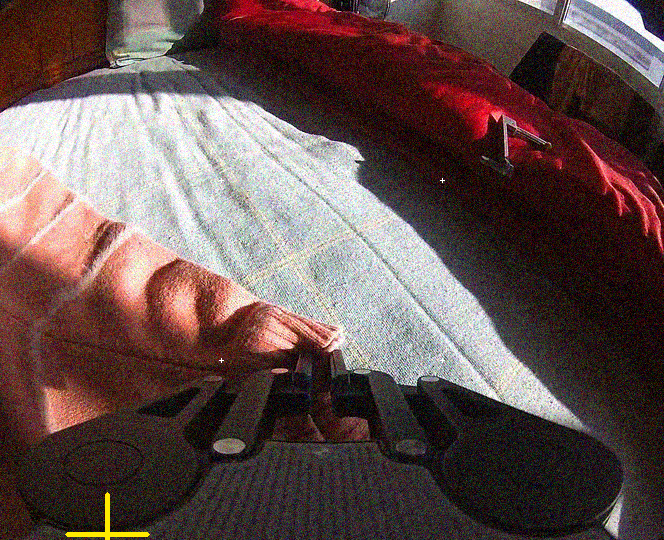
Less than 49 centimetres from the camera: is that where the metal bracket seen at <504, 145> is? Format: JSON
{"value": true}
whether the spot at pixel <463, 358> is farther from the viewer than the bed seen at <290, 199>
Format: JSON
{"value": false}
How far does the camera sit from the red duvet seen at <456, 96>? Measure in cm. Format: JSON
{"value_cm": 30.9}
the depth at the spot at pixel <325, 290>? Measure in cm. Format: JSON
{"value_cm": 20.0}
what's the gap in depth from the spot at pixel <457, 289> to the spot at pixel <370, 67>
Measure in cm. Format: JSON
{"value_cm": 15.3}
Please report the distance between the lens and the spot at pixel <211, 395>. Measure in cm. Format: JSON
{"value_cm": 7.6}
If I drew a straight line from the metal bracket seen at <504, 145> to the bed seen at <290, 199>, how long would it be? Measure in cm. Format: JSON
{"value_cm": 24.0}
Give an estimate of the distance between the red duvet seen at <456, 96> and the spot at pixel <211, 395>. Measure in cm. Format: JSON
{"value_cm": 40.7}
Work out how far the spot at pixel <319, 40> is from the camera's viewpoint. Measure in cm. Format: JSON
{"value_cm": 42.6}
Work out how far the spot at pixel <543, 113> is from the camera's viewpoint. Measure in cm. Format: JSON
{"value_cm": 37.7}
